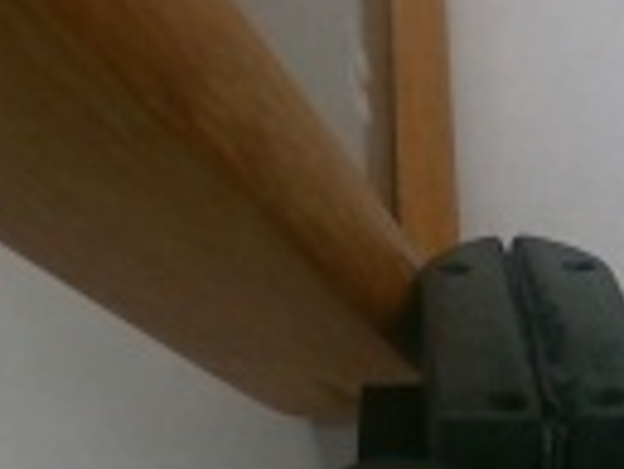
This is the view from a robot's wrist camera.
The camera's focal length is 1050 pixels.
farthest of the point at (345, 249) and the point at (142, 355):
The point at (142, 355)
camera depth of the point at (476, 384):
0.076 metres
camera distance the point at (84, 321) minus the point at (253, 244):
0.056 metres
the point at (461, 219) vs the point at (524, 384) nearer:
The point at (524, 384)
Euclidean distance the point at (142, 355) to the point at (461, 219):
0.041 metres
